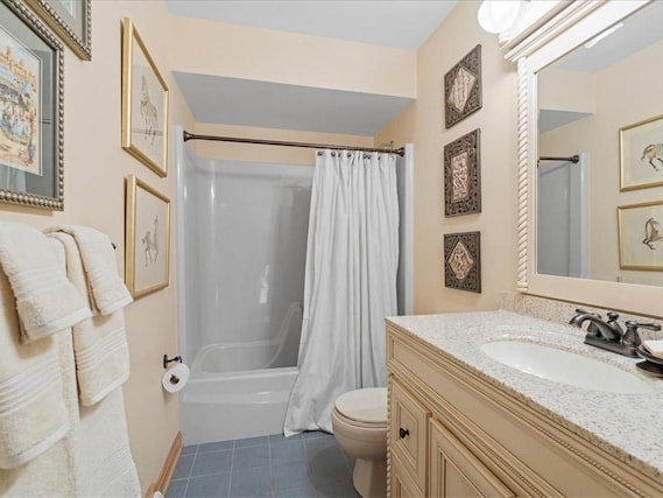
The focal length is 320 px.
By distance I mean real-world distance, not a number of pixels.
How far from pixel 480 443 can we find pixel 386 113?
2.22 m

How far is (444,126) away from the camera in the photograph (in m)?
1.81

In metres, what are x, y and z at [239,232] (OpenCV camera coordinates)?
(-0.81, -0.14, 2.80)

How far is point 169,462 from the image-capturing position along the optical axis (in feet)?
5.39

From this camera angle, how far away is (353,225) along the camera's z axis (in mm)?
2110

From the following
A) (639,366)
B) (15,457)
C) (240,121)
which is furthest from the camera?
(240,121)

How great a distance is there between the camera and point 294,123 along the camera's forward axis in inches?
103

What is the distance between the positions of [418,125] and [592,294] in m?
1.47

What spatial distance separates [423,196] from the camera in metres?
2.03

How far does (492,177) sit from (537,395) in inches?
43.3

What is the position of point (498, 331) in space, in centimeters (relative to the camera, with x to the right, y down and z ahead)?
(57, 28, 107)

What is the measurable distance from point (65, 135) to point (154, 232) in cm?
74

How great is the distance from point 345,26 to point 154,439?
94.4 inches

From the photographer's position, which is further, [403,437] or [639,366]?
[403,437]

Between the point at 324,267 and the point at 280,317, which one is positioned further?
the point at 280,317

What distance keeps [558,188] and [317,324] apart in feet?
4.83

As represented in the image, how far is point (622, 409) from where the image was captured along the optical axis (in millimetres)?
541

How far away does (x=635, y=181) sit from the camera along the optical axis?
36.0 inches

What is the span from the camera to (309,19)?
183cm

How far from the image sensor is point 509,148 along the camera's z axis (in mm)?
1346

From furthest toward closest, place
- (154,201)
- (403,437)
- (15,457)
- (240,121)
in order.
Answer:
(240,121), (154,201), (403,437), (15,457)

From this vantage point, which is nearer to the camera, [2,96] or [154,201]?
[2,96]

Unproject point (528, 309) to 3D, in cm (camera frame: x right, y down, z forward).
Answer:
(79, 24, 126)
